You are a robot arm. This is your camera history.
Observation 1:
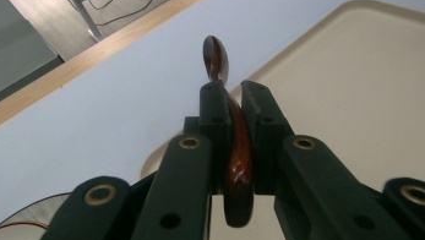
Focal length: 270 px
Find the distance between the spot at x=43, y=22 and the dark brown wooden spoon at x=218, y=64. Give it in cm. Just about 254.7 centimeters.
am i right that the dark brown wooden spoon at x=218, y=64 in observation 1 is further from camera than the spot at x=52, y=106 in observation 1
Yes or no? no
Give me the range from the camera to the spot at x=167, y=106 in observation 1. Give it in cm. Somewhere near 32.9 centimeters.
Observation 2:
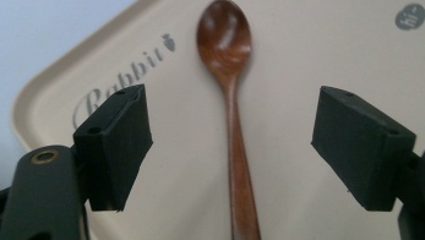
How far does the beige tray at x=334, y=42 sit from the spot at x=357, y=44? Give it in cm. I'd say 1.7 centimeters.
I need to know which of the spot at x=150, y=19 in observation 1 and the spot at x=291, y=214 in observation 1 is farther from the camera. The spot at x=150, y=19 in observation 1 is more distant.
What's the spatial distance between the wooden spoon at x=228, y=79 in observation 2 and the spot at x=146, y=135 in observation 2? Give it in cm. approx 9.7 centimeters
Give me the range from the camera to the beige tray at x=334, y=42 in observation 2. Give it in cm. Maybe 19.9 centimeters.
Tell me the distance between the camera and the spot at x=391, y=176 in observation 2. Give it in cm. Looks like 7.7 centimeters.
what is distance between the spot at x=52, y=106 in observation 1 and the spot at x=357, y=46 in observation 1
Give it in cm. Best guess: 41.6 centimeters.
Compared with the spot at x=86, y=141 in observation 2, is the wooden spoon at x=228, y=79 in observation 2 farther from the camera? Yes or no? yes
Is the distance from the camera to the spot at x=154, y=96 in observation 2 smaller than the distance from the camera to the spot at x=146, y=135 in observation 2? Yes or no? no
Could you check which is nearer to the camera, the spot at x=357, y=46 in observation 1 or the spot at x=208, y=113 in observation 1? The spot at x=208, y=113 in observation 1 is in front.
